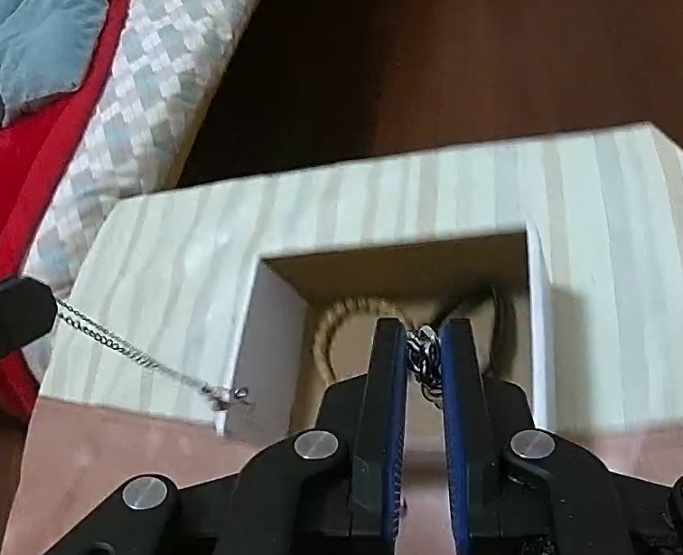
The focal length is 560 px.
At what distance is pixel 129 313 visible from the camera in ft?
1.610

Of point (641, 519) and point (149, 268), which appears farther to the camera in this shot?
point (149, 268)

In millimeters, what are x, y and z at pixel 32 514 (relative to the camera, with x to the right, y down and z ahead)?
(-292, 229, 429)

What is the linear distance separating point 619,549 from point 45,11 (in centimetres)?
93.2

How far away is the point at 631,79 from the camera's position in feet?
2.984

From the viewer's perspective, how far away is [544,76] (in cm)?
100.2

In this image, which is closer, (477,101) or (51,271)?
(51,271)

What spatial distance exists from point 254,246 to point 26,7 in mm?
675

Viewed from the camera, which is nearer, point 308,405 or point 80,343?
point 308,405

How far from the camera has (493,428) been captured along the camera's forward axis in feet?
0.280

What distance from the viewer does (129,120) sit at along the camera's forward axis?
2.125 ft

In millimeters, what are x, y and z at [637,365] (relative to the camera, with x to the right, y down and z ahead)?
(169, 57, 291)

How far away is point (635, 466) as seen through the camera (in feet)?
0.873

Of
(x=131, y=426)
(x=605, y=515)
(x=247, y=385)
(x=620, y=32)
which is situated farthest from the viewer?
(x=620, y=32)

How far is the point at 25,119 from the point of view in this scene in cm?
71.9

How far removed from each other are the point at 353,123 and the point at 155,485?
1135 mm

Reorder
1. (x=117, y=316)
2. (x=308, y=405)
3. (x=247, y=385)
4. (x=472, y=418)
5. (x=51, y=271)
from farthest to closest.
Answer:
(x=51, y=271)
(x=117, y=316)
(x=308, y=405)
(x=247, y=385)
(x=472, y=418)

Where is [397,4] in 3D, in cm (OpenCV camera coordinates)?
(13.2, -69.4, 130.2)

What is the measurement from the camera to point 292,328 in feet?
1.265

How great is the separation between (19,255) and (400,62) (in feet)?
3.058

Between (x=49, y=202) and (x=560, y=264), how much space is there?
1.796 ft

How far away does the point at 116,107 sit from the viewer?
660 mm

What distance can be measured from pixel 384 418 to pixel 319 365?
29.1 cm
